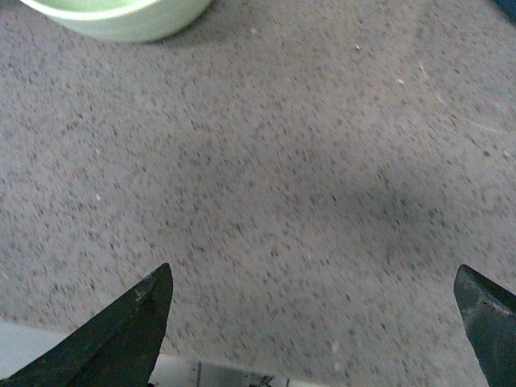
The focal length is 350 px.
What move in the plane at right angles to the fingers makes the tool tip face the green bowl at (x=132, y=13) head-on?
Just 0.080 metres to the left and 0.063 metres up.
I need the approach-axis distance from the fingertips to the green bowl.
Approx. 0.115 metres.
